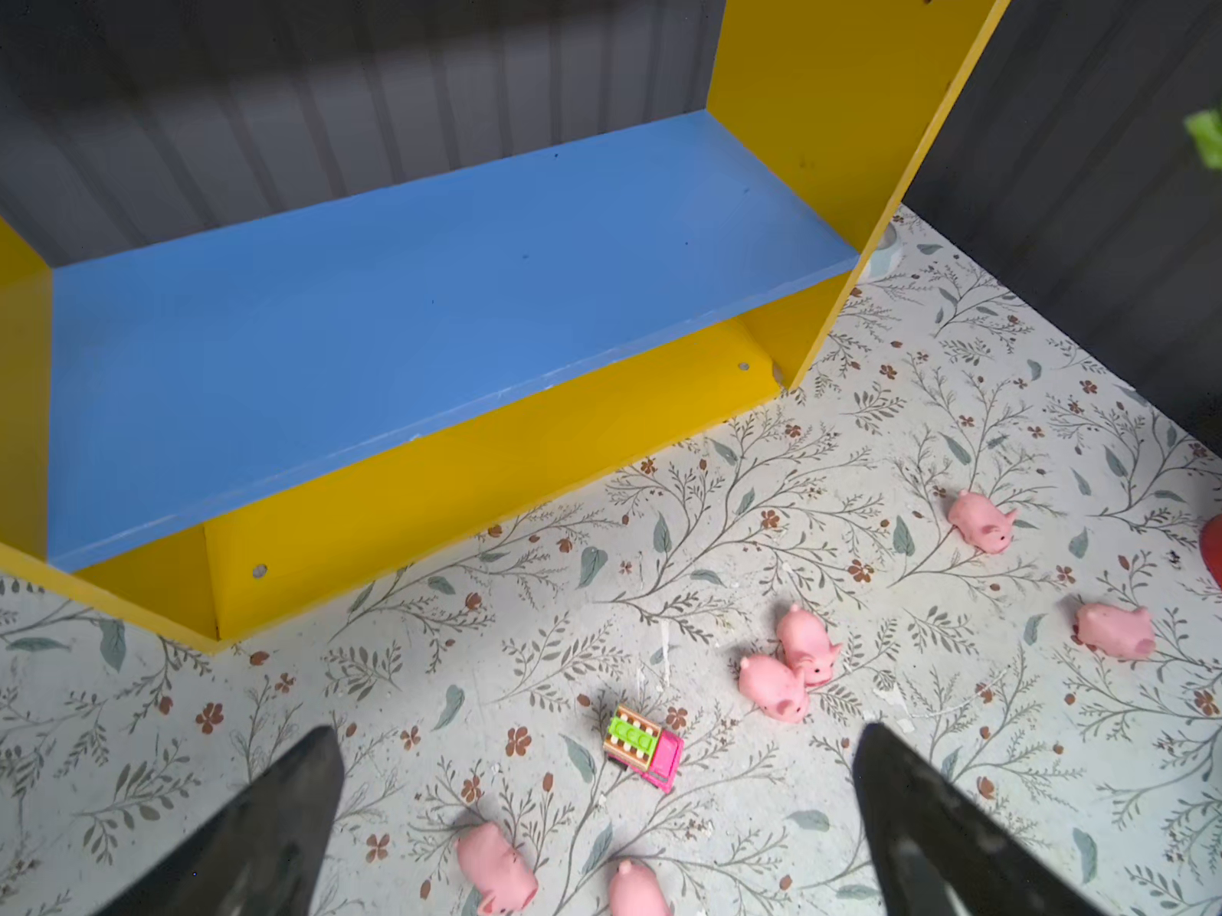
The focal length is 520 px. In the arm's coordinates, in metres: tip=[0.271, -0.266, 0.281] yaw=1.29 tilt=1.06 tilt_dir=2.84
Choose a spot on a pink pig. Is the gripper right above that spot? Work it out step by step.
Pink pig: pixel (491, 863)
Going straight down, the gripper lands at: (579, 813)
Gap right in the image ≈ -0.048 m
Gap up in the image ≈ -0.022 m
Image right, in the arm's axes = (cos(yaw), sin(yaw)) = (cos(1.29), sin(1.29)) = (0.277, 0.961)
Image up, in the arm's axes = (-sin(yaw), cos(yaw)) = (-0.961, 0.277)
Move = gap right × image right + gap up × image up = -0.048 × (0.277, 0.961) + (-0.022) × (-0.961, 0.277) = (0.008, -0.052) m
New position = tip + move = (0.271, -0.266) + (0.008, -0.052) = (0.279, -0.318) m
Distance to move = √(0.008² + (-0.052)²) = 0.053 m
Lined up (within 0.02 m)? 0.053 ≥ 0.02, so no
